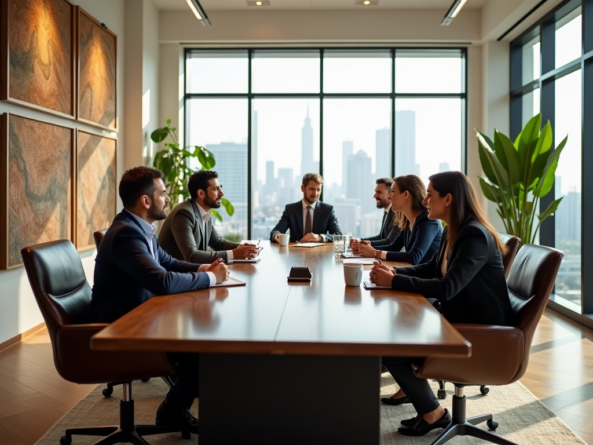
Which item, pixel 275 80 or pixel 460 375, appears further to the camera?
pixel 275 80

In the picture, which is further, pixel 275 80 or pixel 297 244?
pixel 275 80

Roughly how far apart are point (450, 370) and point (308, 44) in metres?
5.89

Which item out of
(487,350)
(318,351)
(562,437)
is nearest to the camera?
(318,351)

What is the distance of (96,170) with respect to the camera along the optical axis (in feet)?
18.6

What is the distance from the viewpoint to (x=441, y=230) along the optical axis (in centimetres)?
433

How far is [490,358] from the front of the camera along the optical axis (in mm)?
2225

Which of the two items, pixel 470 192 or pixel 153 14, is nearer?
pixel 470 192

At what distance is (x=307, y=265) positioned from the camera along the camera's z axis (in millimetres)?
3312

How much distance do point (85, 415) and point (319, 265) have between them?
60.6 inches

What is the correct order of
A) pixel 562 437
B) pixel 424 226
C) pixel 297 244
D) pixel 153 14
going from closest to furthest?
1. pixel 562 437
2. pixel 424 226
3. pixel 297 244
4. pixel 153 14

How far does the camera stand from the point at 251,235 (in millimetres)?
7574

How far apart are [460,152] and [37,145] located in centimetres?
531

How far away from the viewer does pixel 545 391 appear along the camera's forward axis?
3.36 m

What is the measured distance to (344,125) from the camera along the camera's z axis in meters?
7.49

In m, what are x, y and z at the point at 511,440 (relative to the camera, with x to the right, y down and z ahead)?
(1.05, 1.06, 2.65)

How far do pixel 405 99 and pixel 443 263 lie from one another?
5.05m

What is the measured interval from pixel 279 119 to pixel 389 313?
19.1 feet

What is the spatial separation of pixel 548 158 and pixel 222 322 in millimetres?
4244

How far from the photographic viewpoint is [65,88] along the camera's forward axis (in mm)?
4902

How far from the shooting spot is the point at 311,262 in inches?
134

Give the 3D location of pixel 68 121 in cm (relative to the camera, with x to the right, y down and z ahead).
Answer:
(-211, -93, 502)

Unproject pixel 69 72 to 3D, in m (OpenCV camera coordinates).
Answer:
(-2.09, -1.38, 5.00)
